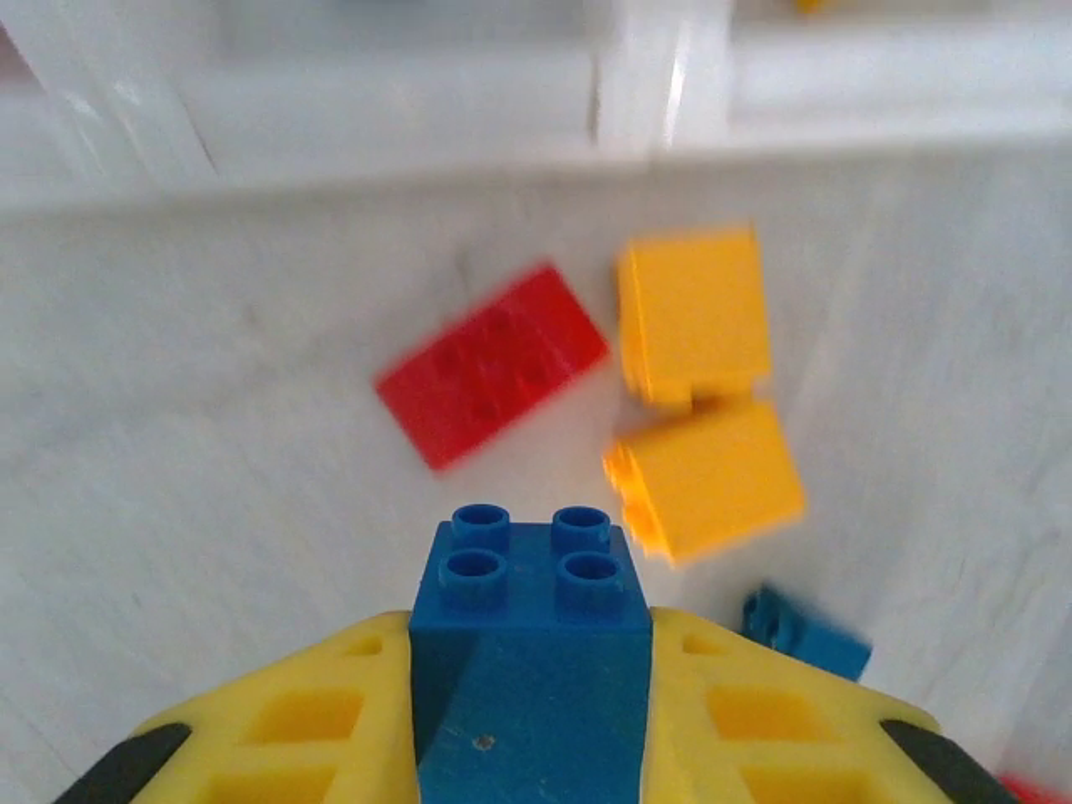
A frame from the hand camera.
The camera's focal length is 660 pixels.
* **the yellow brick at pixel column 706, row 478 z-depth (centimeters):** 16.6
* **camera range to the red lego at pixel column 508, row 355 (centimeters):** 17.3
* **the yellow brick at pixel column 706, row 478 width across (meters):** 0.046
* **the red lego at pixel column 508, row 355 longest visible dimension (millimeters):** 59
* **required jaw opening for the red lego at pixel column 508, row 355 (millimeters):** 29
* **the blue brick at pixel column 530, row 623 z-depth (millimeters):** 84
